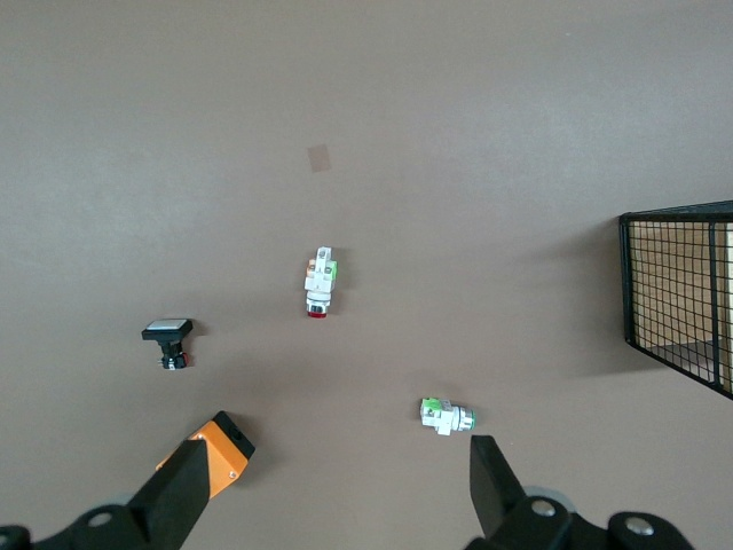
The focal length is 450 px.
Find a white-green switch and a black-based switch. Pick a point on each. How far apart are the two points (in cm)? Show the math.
White-green switch: pixel (444, 416), depth: about 52.1 cm
Black-based switch: pixel (171, 343), depth: about 53.6 cm
Offset across the image: about 34.0 cm
Depth offset = 53.6 - 52.1 = 1.5 cm
Straight-line distance = sqrt(offset across the image^2 + depth offset^2) = sqrt(34.0^2 + 1.5^2) = 34.0 cm
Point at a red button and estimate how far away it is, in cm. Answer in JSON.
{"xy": [320, 284], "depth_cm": 51.0}
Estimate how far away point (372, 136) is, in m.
0.514
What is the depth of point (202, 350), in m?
0.566
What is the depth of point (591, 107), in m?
0.496
